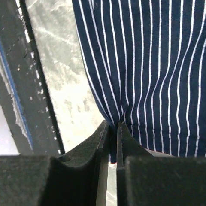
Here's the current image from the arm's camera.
[request] If you stretched a string from the striped underwear at column 202, row 73 straight to pixel column 69, row 84, how long would it be? Report lengths in millimetres.
[reply] 126 mm
[request] What is the range offset of pixel column 28, row 21 behind pixel column 71, row 10? Report lengths in millimetres.
[reply] 40 mm
[request] What's the distance to pixel column 69, row 84 from the camera position? Report lengths in millimetres.
[reply] 193 mm
